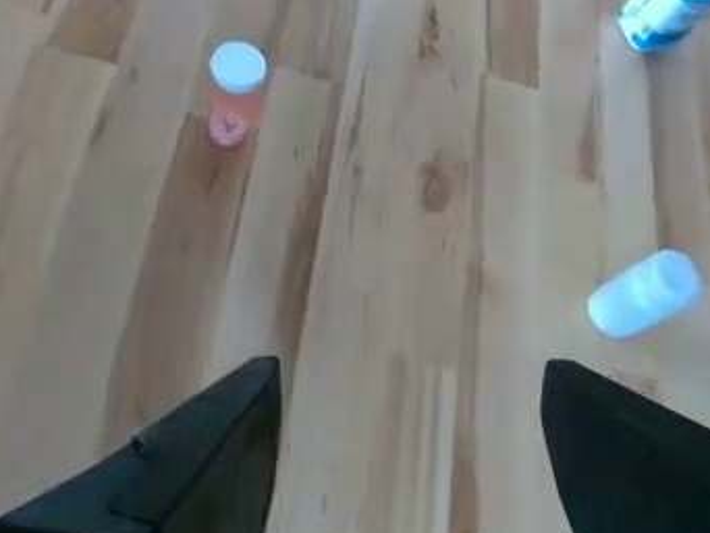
- If you stuck a marker halfway between the white cap located at (237, 65) and the white-capped bottle located at (652, 291), which side of the marker would the white cap located at (237, 65) be on, right or left?
1: left
2: right
- 1: left
- Which side of the frame should the arm head for if it wants to touch the white cap located at (237, 65): left or right?
1: right
2: left
- 2: left
